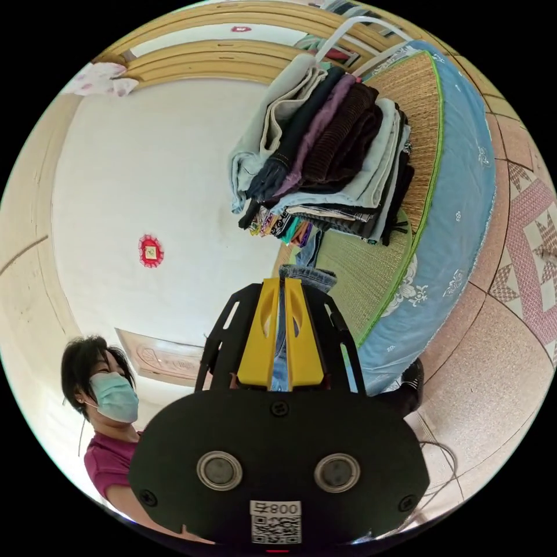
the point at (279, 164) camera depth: 19.9 cm
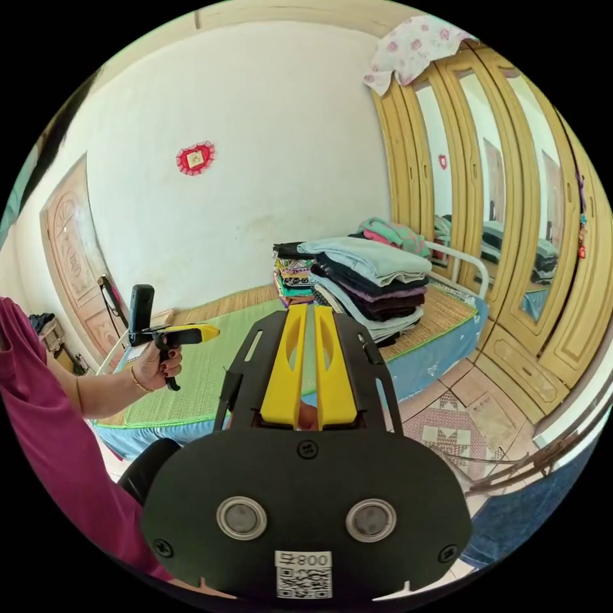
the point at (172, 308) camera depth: 137.5 cm
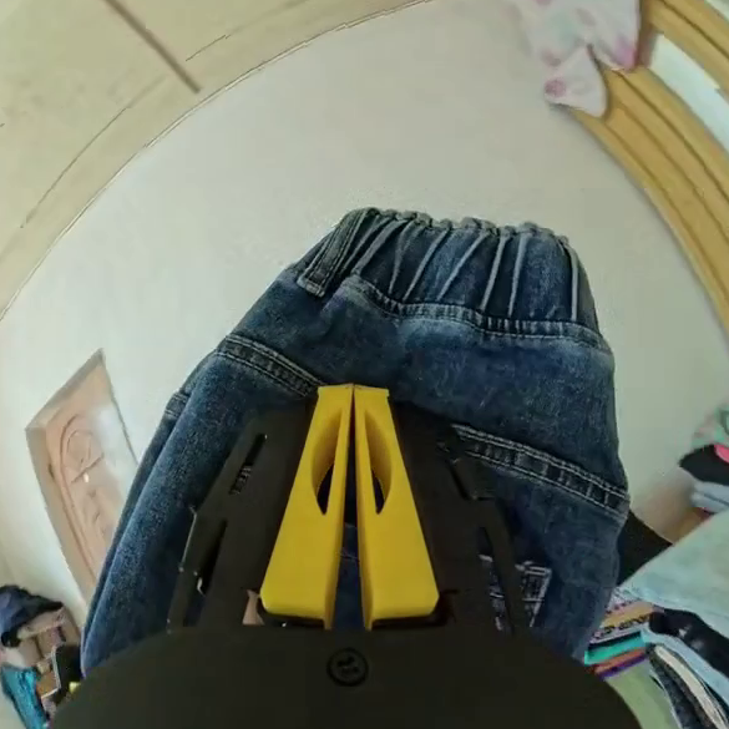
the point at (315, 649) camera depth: 4.2 cm
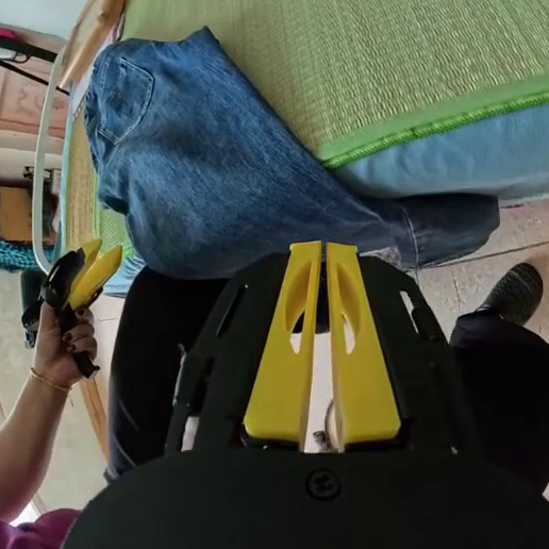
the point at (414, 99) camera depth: 21.5 cm
